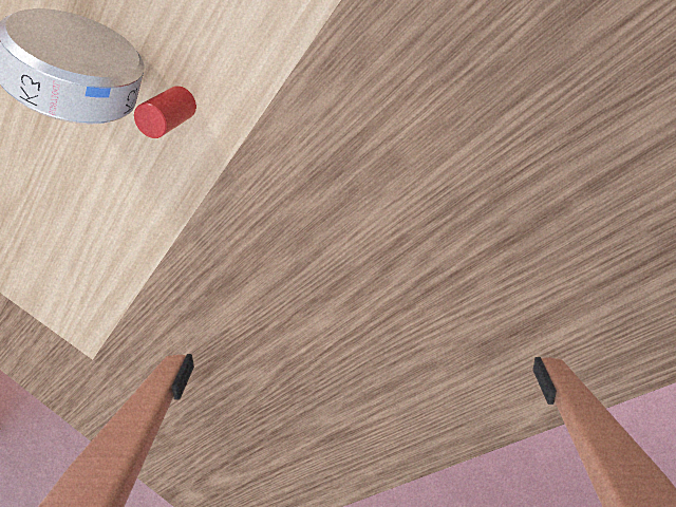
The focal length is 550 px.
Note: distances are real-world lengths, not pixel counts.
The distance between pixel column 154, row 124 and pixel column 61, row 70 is 63 millimetres.
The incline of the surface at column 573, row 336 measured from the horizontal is 0°.
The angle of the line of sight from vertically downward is 36°.
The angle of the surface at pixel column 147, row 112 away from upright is 90°.
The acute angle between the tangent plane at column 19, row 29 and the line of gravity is 0°.
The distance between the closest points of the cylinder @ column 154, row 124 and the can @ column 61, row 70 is 5 millimetres.
